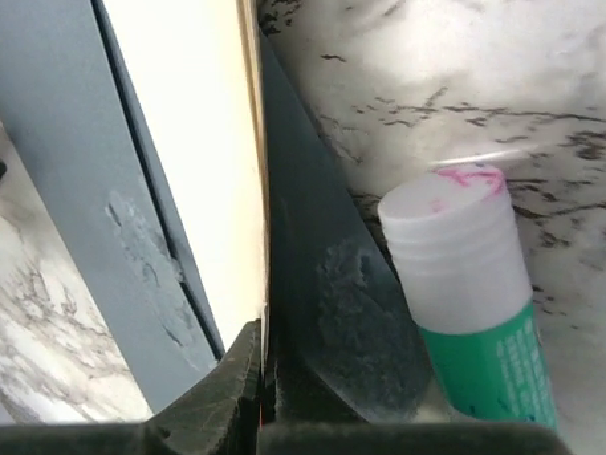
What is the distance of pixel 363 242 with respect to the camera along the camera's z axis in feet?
0.367

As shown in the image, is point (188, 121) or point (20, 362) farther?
point (20, 362)

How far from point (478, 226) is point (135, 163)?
0.108 m

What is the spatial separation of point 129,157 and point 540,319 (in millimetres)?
117

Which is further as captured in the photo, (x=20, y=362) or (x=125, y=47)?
(x=20, y=362)

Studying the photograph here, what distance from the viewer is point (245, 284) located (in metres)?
0.150

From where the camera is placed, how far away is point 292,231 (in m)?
0.123

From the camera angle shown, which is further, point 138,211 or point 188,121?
point 138,211

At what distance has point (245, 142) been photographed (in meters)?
0.122

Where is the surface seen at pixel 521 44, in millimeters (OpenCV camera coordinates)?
(31, -25, 75)

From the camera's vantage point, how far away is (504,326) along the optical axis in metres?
0.080

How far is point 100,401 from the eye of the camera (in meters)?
0.333

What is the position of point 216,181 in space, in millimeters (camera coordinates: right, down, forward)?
(-22, -12, 136)

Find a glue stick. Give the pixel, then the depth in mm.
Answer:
[468, 304], 79 mm

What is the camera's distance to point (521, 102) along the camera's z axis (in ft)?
0.257

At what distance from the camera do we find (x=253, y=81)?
0.343ft

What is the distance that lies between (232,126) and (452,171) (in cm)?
5.5

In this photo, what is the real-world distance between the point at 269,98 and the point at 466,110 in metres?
0.040
